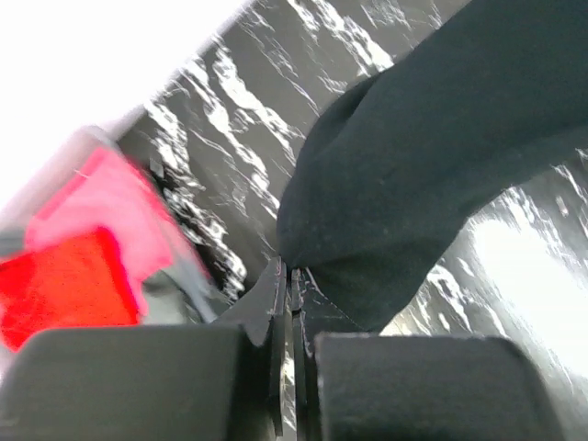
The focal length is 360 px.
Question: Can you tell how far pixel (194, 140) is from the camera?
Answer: 472 millimeters.

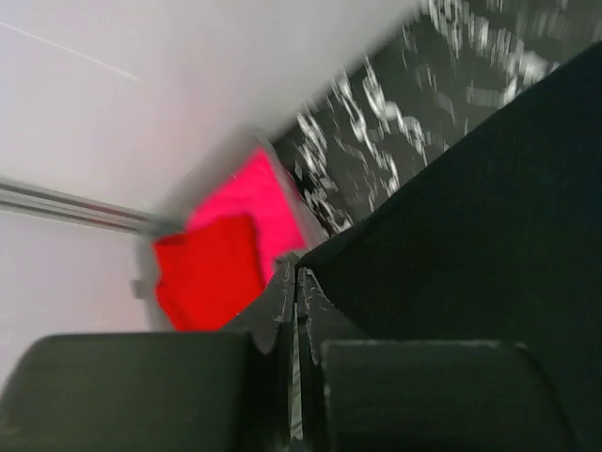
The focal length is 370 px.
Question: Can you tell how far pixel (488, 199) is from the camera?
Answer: 256 millimeters.

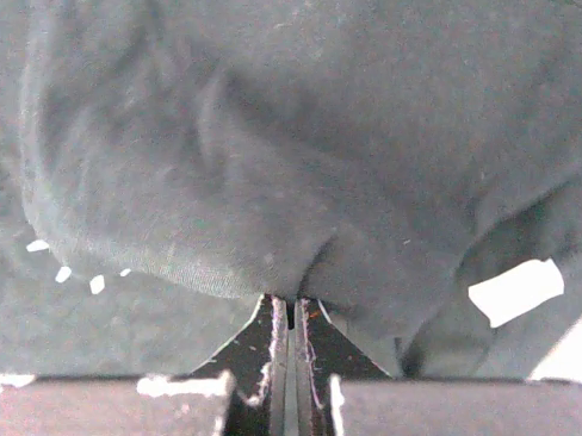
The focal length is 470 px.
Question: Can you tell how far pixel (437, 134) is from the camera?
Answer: 181 millimeters.

